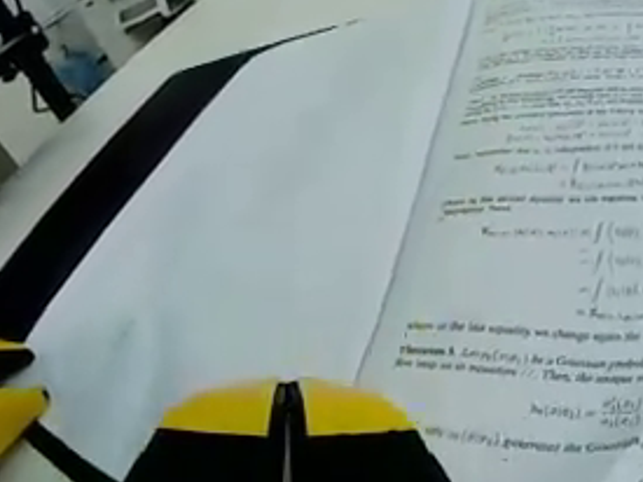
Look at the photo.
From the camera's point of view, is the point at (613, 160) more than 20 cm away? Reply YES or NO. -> NO.
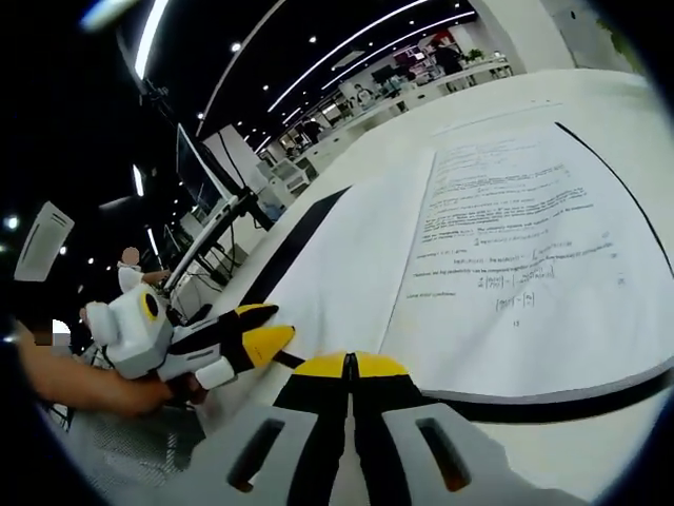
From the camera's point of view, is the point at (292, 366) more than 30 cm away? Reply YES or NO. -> NO.
